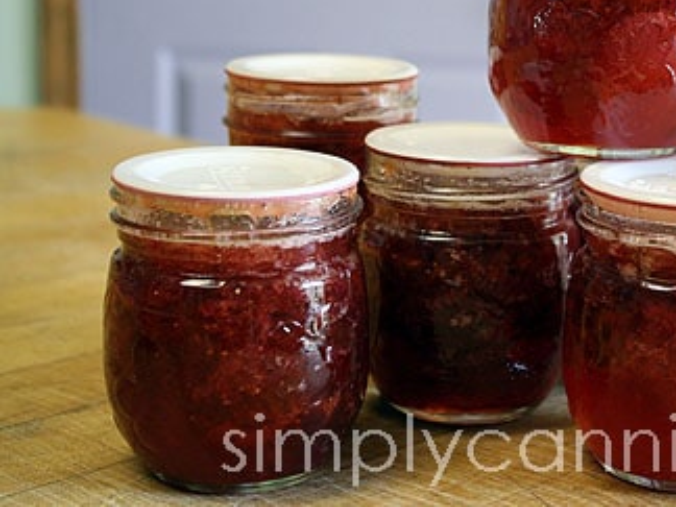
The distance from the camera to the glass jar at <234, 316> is 63 centimeters.
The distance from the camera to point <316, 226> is 64 centimeters.
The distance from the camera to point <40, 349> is 74 centimeters.
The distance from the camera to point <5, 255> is 84 centimeters.
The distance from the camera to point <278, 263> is 64 centimeters.
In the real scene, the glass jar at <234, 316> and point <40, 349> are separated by 14 centimeters, point to point.
